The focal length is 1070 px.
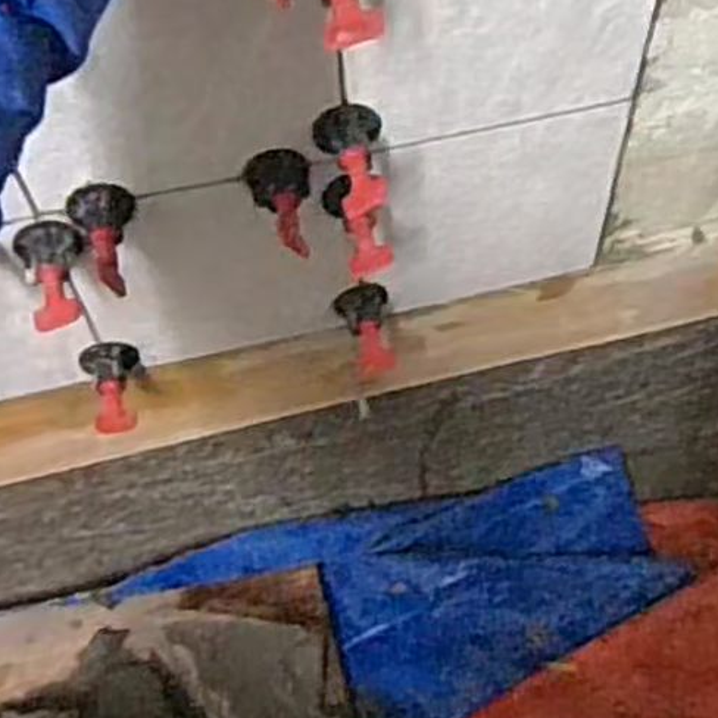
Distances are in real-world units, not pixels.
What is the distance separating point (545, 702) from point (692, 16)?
589 mm

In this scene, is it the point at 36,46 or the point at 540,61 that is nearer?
the point at 36,46

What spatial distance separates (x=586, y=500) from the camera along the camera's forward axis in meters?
0.965

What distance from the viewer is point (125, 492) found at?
2.734 ft

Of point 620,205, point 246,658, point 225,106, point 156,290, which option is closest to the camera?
point 225,106

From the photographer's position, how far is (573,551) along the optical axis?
0.958 m

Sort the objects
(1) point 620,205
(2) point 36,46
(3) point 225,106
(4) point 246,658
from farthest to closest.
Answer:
1. (4) point 246,658
2. (1) point 620,205
3. (3) point 225,106
4. (2) point 36,46

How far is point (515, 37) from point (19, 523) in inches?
21.79

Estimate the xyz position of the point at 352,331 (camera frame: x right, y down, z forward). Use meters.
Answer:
(-0.004, -0.017, 0.666)

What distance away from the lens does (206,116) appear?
50.0 centimetres

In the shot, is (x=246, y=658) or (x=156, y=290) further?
(x=246, y=658)

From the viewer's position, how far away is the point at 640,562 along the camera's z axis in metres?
0.947

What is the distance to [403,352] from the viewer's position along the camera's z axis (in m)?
0.706

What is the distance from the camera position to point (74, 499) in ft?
2.731

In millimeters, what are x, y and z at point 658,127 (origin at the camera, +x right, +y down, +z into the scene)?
(173, -134, 610)

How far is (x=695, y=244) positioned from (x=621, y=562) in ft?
1.195

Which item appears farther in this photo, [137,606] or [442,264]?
[137,606]

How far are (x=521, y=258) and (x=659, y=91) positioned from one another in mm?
125

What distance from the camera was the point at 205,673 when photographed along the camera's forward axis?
881 mm

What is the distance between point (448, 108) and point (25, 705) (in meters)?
0.631

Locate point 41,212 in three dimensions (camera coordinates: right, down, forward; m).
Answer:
(-0.148, -0.069, 0.523)

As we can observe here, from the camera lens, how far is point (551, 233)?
62.9cm

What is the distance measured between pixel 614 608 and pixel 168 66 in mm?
664
